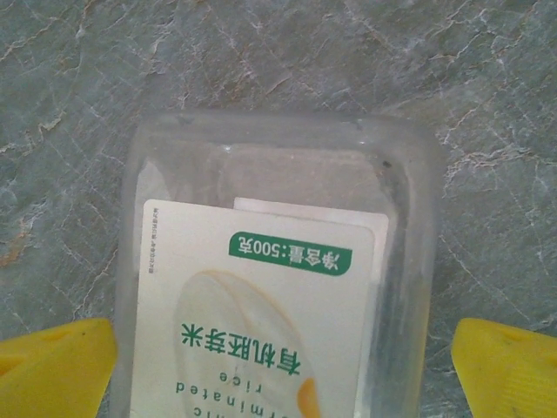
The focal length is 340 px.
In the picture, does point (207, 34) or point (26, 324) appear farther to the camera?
point (26, 324)

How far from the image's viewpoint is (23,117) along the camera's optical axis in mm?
159

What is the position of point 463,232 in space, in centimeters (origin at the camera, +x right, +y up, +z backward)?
(6.7, -1.0, -12.5)

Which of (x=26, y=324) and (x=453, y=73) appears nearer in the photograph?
(x=453, y=73)

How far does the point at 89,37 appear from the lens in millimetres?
151

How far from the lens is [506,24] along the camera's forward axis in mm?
120

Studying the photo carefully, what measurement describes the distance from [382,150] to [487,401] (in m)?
0.09

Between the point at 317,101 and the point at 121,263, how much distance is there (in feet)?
0.36

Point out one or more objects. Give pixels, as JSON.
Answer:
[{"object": "clear white-labelled bottle", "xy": [261, 287]}]

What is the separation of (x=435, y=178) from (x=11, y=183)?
7.51 inches

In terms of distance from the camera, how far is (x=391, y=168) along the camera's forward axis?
0.13m

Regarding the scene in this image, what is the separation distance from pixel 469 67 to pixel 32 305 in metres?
0.22

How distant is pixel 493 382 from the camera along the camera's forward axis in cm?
7.7

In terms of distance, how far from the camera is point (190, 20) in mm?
142

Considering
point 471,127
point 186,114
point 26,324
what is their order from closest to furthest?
point 471,127 < point 186,114 < point 26,324

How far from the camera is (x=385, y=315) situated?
0.427 ft

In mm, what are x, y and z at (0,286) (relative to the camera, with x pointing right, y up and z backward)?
(-139, -40, -166)

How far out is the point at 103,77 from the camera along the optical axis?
0.494ft
